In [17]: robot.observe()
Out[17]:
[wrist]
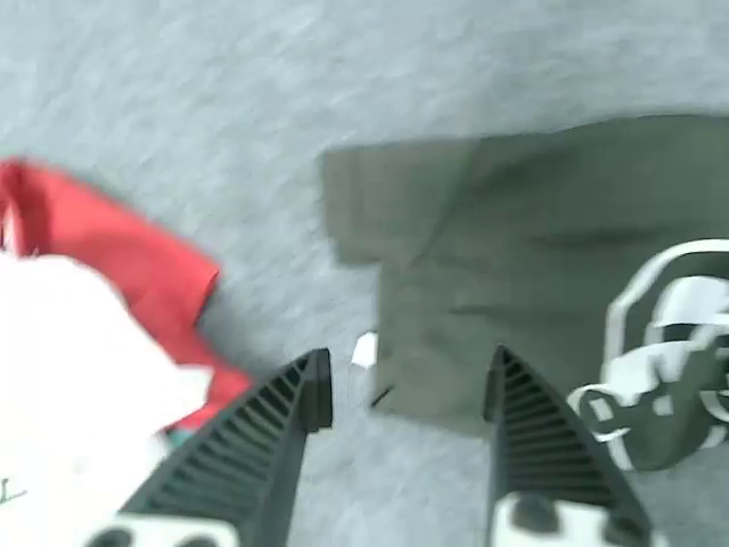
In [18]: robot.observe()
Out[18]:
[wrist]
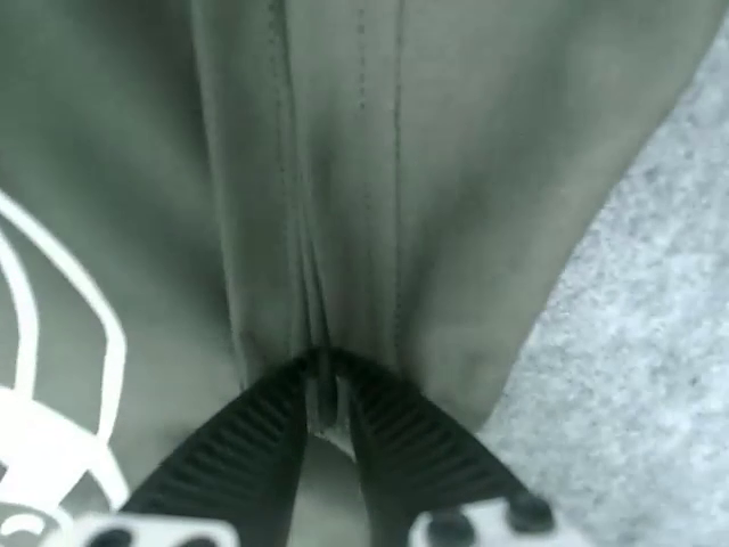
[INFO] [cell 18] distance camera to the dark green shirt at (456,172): 4.2 inches.
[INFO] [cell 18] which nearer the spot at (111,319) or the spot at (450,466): The spot at (450,466).
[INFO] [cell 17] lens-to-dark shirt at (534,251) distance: 10.0 inches.
